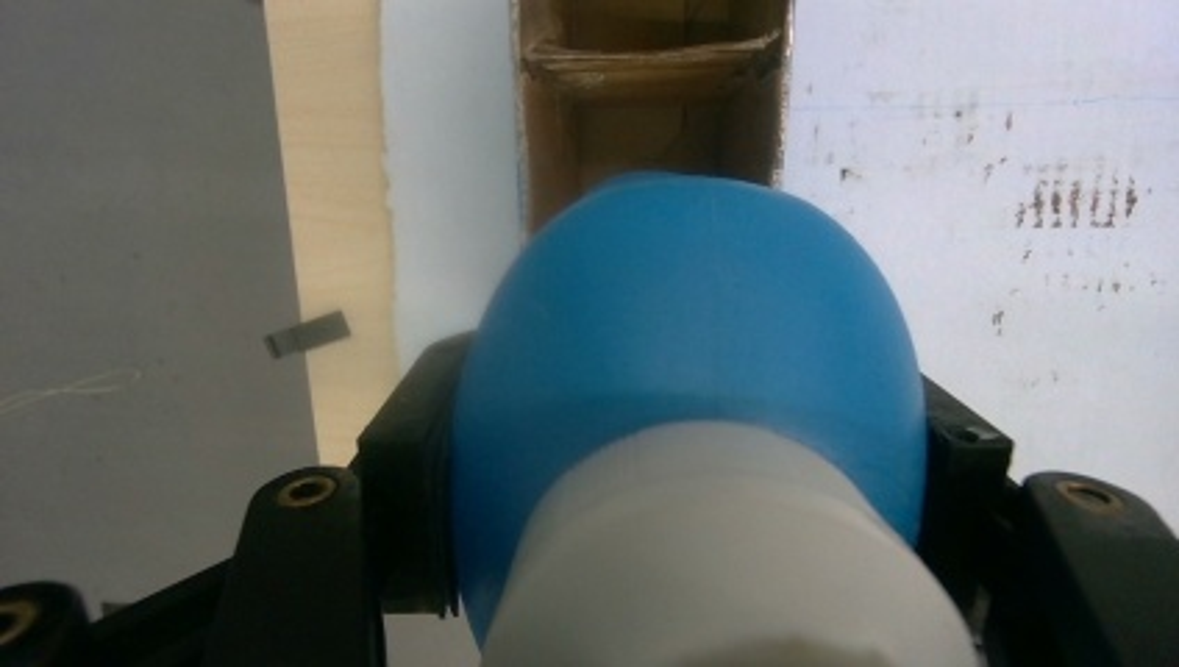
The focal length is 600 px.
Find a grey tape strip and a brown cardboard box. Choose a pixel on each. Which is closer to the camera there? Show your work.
Grey tape strip: pixel (321, 329), depth ~ 44.5 cm
Brown cardboard box: pixel (649, 76), depth ~ 27.5 cm
Depths: 27.5 < 44.5
Answer: brown cardboard box
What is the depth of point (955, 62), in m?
0.368
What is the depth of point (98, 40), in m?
0.965
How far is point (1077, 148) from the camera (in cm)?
37.5
